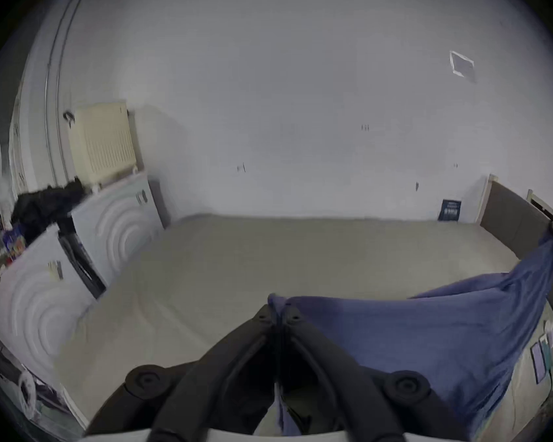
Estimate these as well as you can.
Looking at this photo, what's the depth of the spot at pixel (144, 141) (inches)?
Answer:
Approximately 38.0 inches.
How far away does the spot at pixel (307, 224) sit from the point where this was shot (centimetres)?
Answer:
It's about 89.5 centimetres away.
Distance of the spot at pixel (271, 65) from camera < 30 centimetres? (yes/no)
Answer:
No.
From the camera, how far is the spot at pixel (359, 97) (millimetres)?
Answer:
701 millimetres, roughly.
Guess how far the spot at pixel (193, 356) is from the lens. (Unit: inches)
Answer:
About 13.8 inches from the camera.
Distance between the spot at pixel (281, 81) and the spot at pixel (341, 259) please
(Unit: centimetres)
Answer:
Close to 84.7 centimetres.
